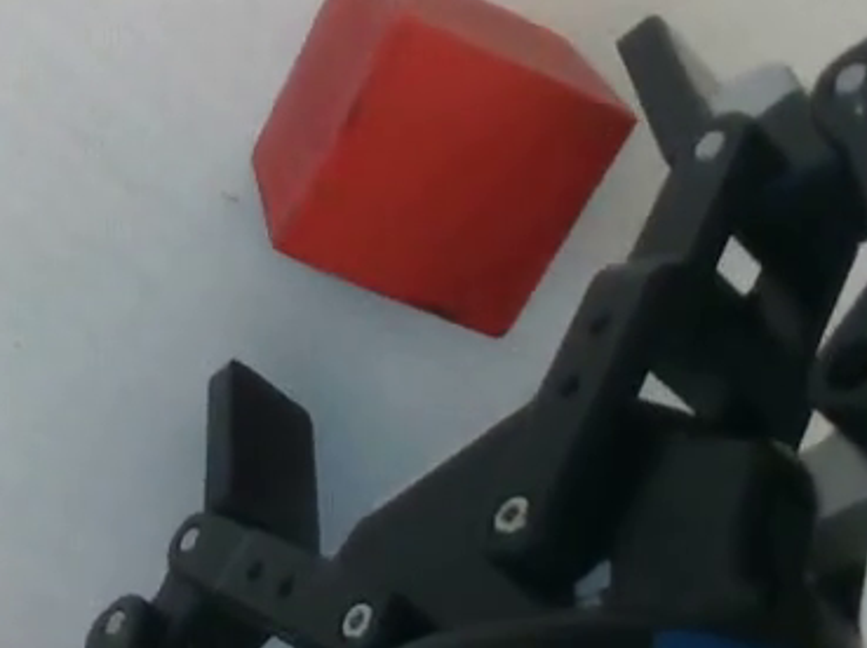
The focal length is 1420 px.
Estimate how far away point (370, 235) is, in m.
0.258
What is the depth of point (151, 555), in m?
0.352
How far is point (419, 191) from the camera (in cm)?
25.4
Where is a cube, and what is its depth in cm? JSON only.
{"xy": [435, 144], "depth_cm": 24.9}
